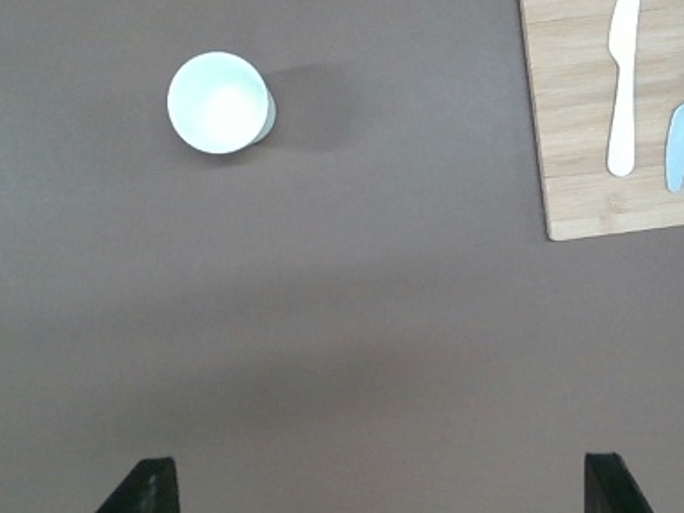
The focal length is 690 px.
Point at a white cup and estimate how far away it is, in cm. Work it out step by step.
Pixel: (221, 107)
Endpoints: (195, 57), (240, 148)
Size in pixels = √((240 - 195)² + (148 - 57)²) = 102 px
Real size ≈ 7.6 cm
Distance from the camera = focal length · real size / size in pixels = 690 · 7.6 / 102 = 51.4 cm
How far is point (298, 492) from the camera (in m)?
0.624
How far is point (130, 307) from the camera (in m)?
0.613
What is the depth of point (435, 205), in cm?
60.7
